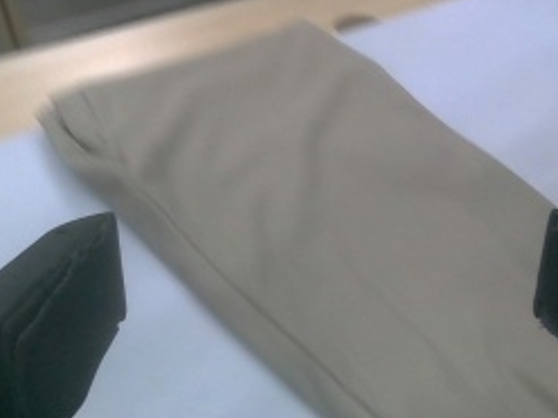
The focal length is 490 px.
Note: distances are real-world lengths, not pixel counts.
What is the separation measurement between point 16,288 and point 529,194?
27.2 centimetres

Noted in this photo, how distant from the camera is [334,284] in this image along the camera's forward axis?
0.725 feet

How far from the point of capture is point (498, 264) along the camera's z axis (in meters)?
0.24

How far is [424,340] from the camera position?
20.9 cm

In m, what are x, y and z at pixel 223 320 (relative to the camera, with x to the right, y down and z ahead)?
(-0.023, 0.046, 0.204)

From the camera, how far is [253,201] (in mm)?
246

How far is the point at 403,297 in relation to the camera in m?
0.22

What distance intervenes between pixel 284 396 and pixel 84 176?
14.5 cm

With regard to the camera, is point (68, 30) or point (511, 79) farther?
point (68, 30)

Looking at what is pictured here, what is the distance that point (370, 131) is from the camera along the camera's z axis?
0.946 ft

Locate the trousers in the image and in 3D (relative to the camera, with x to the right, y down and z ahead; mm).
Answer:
(345, 216), at (33, 4, 246)

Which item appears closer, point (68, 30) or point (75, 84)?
point (75, 84)

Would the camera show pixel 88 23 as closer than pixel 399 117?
No

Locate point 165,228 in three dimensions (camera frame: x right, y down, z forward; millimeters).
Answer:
(-53, 9, 230)

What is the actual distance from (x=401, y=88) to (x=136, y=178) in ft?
0.59

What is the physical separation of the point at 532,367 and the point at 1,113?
318mm

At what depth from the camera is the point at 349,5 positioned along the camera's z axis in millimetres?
431

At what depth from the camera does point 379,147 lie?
281 millimetres
